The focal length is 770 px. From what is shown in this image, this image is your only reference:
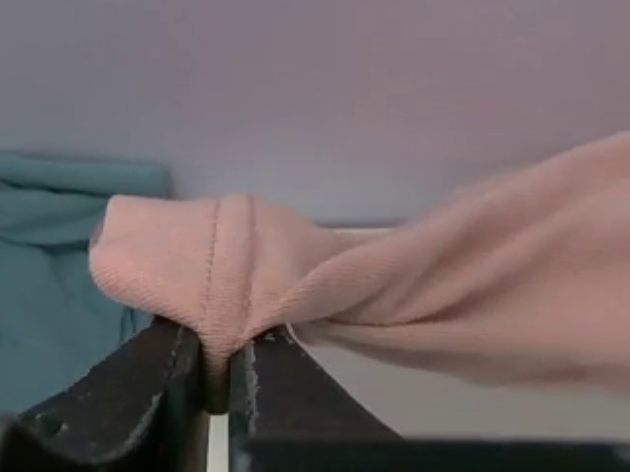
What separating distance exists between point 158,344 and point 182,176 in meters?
0.479

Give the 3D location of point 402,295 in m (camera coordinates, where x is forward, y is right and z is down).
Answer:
(0.141, 0.016, 0.011)

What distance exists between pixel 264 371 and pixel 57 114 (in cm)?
43.9

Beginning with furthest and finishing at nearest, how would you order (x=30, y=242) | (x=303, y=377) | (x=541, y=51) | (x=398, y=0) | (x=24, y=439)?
(x=30, y=242) > (x=541, y=51) > (x=398, y=0) > (x=303, y=377) > (x=24, y=439)

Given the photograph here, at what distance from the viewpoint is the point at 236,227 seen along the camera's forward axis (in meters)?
0.124

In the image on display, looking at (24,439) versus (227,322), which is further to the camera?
(227,322)

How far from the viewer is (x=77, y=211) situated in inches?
22.20

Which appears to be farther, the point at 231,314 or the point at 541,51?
the point at 541,51

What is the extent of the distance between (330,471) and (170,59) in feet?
1.414

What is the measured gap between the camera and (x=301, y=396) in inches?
3.42

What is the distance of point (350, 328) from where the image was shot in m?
0.133

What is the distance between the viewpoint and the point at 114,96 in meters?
0.475

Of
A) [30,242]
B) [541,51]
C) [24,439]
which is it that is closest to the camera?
[24,439]

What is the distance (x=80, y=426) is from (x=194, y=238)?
5.3 cm

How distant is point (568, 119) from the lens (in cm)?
51.1

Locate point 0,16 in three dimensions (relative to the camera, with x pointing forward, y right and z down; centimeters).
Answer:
(40.1, -17.2, -12.0)

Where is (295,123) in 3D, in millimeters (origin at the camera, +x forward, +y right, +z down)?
(508, -14, -75)

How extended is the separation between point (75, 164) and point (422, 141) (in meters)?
0.250

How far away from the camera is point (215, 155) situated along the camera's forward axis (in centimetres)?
54.4

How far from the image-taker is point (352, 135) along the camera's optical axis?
52.2 centimetres

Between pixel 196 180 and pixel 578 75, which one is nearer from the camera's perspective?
pixel 578 75

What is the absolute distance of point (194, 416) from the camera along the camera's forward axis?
8.4 cm

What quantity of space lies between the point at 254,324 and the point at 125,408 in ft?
0.109
